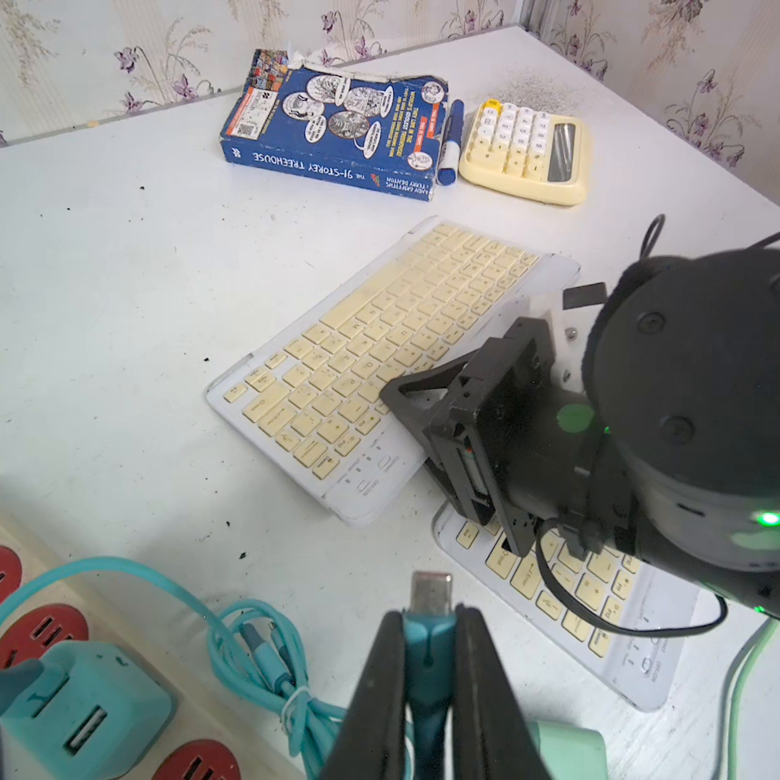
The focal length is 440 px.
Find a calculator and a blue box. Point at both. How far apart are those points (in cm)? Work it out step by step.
Calculator: at (526, 155), depth ≈ 43.8 cm
Blue box: at (331, 125), depth ≈ 41.4 cm
Difference across the image ≈ 19.0 cm
Depth difference = 43.8 - 41.4 = 2.4 cm
Total distance = √(difference across the image² + depth difference²) = √(19.0² + 2.4²) = 19.2 cm
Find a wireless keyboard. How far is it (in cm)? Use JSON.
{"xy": [444, 290], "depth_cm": 35.9}
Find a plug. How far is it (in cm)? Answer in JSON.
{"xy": [80, 705], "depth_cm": 14.5}
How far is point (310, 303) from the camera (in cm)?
34.1
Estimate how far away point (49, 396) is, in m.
0.28
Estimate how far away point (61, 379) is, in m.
0.28
